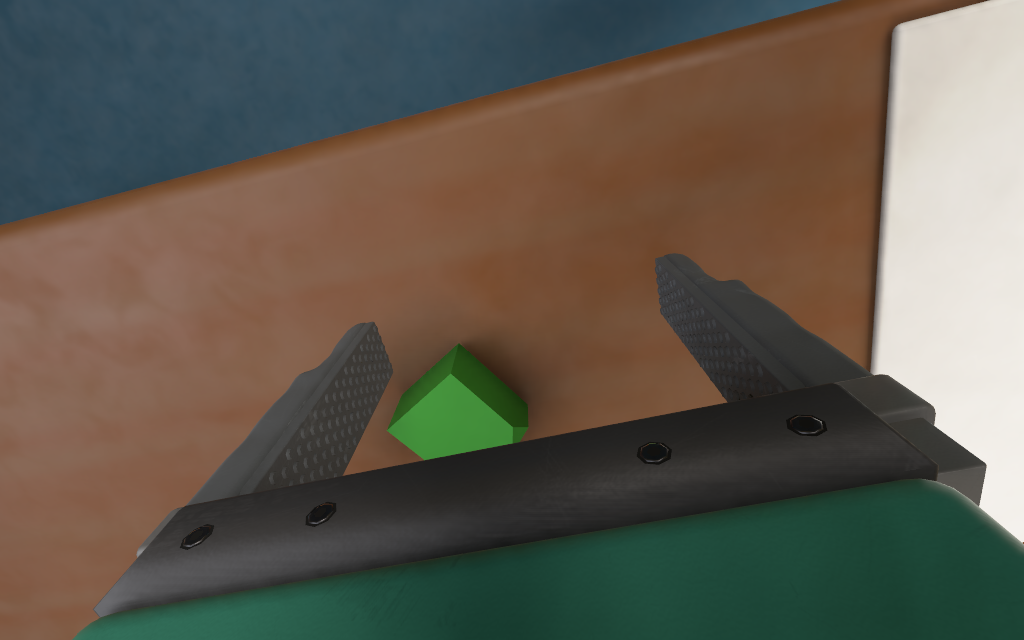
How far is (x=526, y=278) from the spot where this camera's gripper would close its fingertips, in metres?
0.06

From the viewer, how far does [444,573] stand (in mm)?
55

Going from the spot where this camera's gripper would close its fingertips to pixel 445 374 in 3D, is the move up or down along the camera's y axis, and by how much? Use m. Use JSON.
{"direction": "down", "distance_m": 0.028}

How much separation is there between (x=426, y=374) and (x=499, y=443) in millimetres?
56

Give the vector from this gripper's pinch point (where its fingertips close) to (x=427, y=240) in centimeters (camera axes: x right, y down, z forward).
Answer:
(-4.5, -3.9, 5.0)

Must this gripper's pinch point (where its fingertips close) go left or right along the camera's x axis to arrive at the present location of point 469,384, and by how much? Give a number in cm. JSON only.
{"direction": "left", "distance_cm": 2.3}

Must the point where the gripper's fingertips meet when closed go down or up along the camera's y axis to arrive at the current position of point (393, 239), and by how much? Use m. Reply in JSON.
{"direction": "up", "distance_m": 0.040}

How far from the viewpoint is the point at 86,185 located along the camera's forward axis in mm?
991

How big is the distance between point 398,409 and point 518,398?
0.07 meters

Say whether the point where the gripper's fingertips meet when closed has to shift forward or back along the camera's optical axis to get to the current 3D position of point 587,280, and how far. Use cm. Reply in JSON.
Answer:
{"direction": "forward", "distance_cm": 5.7}

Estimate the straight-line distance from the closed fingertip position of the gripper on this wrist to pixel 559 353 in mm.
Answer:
80

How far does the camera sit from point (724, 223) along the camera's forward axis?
0.757ft

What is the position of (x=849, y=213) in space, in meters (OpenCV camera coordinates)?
(0.164, -0.052, 0.228)

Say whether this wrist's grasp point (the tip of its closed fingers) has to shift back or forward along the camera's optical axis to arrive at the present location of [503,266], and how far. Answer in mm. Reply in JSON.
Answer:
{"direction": "forward", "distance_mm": 55}

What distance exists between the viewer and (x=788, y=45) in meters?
0.20

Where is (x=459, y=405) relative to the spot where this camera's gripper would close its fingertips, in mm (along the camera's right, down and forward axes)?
(-28, 43, 48)

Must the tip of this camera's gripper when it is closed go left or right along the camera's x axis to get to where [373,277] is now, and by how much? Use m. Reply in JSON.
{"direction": "left", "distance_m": 0.074}

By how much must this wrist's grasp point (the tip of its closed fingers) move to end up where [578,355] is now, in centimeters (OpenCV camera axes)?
(3.5, 2.1, 7.4)

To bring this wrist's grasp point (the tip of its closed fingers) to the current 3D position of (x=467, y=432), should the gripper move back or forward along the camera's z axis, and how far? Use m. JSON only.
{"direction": "forward", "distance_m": 0.054}

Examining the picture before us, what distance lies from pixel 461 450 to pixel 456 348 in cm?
5.3
